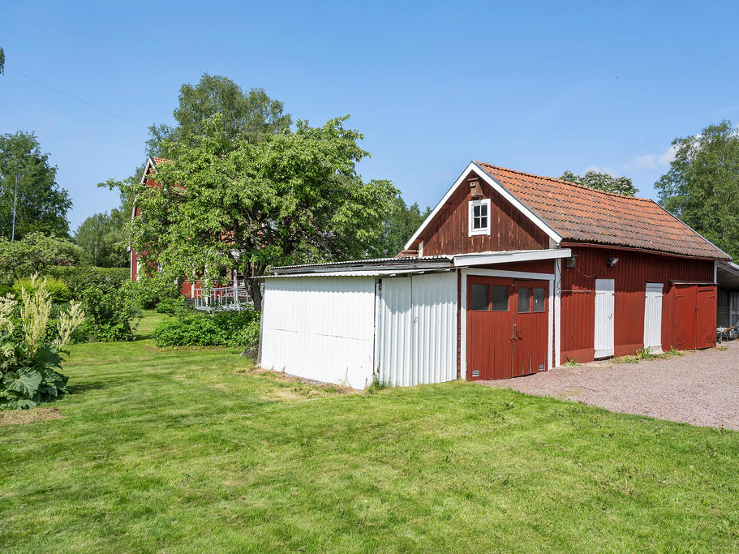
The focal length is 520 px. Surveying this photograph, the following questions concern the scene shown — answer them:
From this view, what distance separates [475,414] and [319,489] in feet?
12.2

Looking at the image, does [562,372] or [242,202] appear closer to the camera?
[562,372]

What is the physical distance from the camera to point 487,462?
20.3 ft

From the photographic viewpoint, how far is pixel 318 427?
776 centimetres

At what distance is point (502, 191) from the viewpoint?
1562 cm

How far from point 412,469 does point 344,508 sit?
1.27 meters

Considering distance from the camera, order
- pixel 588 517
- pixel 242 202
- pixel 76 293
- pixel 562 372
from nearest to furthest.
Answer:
pixel 588 517
pixel 562 372
pixel 242 202
pixel 76 293

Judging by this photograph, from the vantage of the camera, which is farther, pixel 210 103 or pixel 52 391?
pixel 210 103

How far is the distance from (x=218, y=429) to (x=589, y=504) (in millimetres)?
5143

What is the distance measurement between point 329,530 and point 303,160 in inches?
552

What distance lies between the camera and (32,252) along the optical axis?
3227cm

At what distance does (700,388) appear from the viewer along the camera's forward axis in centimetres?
1082

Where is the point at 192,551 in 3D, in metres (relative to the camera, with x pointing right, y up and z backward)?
(-1.40, -2.17, -4.13)

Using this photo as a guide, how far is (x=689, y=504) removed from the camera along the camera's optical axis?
500 cm

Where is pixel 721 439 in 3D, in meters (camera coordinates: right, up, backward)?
(4.77, -2.20, -6.93)

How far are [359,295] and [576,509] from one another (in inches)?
251

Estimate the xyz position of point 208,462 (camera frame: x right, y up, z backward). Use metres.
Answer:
(-1.92, -2.22, -6.24)

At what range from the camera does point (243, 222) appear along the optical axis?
695 inches

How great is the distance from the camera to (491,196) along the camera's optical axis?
16.4 m

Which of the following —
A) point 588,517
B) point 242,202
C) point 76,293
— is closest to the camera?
point 588,517

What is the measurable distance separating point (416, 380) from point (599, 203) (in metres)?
11.5

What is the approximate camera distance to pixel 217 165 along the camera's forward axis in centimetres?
1731

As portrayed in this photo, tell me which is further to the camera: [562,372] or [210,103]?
[210,103]
